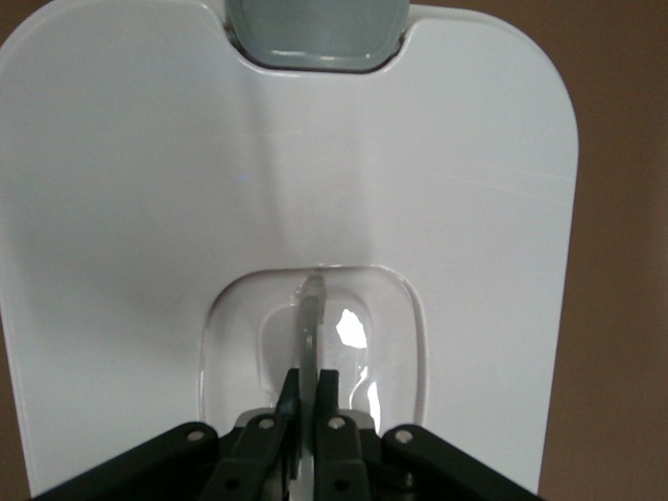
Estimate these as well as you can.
Operator: Relative to the camera, is the spot at pixel (119, 480) farther off than the spot at pixel (365, 209)?
Robot: no
Operator: So how far away from us is the spot at pixel (384, 163) in this picture? [inches]
Robot: 9.2 inches
Operator: What's the range from the camera to the spot at pixel (186, 415)? [inches]
Robot: 9.1 inches
Operator: The spot at pixel (361, 78) — depth? [inches]
Robot: 8.5 inches
Operator: the spot at pixel (23, 171) vs the spot at pixel (416, 486), which is further away
Robot: the spot at pixel (23, 171)
